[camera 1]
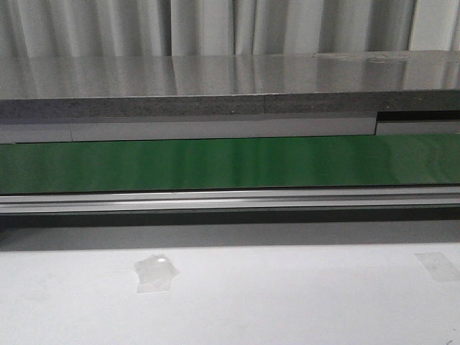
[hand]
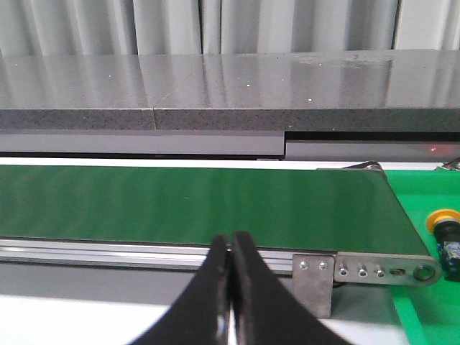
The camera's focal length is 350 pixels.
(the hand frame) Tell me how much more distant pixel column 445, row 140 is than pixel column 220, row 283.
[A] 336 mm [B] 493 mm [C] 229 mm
[B]
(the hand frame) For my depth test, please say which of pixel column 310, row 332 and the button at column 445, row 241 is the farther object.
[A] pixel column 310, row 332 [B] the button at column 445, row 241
[B]
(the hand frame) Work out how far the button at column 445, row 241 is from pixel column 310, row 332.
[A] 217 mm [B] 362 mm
[B]
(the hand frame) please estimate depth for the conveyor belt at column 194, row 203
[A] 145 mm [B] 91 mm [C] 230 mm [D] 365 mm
[D]
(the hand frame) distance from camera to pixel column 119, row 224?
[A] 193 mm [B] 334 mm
[B]
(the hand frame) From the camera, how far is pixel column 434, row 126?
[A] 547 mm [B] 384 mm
[A]
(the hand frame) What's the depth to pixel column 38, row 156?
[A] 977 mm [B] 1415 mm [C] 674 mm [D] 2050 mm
[C]
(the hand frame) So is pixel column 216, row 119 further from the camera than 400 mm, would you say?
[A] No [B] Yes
[B]
